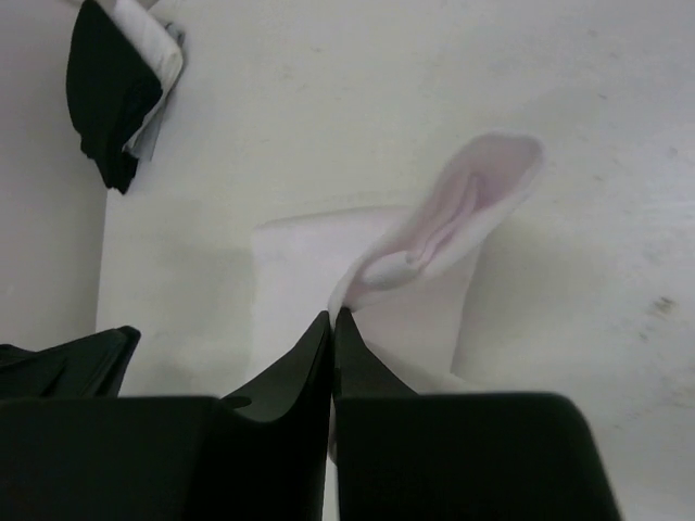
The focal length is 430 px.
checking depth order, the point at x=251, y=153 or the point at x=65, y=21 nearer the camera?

Measured from the camera, the closer of the point at x=251, y=153 and the point at x=65, y=21 is the point at x=251, y=153.

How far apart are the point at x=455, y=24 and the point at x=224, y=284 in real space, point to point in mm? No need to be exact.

From the point at x=455, y=24 to the point at x=224, y=284 it is 321 mm.

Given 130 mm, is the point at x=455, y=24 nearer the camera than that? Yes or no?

No

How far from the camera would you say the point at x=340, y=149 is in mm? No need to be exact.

Seen from the camera, the point at x=340, y=149 lies at a depth of 362 mm.

